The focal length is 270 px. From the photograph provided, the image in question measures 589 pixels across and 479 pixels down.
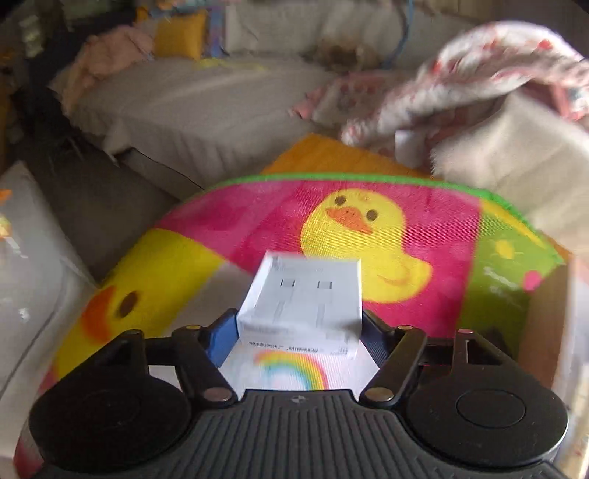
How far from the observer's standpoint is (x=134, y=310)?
0.663ft

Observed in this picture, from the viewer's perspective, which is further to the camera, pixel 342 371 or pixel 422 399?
pixel 342 371

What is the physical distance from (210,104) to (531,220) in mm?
722

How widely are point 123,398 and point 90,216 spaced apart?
1348 millimetres

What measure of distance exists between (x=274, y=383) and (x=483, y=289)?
196 mm

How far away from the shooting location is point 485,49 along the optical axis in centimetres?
23.7

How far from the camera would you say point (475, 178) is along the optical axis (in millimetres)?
273

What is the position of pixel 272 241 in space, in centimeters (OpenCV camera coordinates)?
(-2.3, -0.6, 23.9)

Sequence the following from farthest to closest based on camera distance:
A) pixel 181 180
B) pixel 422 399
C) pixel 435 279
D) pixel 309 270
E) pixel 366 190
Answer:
1. pixel 181 180
2. pixel 366 190
3. pixel 435 279
4. pixel 309 270
5. pixel 422 399

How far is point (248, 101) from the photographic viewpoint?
1.960ft

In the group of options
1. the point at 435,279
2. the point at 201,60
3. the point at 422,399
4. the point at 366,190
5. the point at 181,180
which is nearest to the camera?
the point at 422,399

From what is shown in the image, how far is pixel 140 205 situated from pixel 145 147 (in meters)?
0.33

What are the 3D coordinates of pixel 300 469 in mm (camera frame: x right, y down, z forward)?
(0, 37, 35)

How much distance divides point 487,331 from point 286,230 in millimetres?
200

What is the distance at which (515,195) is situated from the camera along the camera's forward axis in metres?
0.26

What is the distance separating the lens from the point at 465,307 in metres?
0.20

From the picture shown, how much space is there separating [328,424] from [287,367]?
0.453 feet

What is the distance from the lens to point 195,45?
974 mm

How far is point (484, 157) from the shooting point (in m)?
0.25

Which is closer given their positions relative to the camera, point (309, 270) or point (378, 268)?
point (309, 270)

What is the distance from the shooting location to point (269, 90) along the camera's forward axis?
2.045ft

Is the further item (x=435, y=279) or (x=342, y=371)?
(x=435, y=279)

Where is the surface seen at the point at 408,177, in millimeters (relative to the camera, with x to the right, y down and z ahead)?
(127, -82, 293)
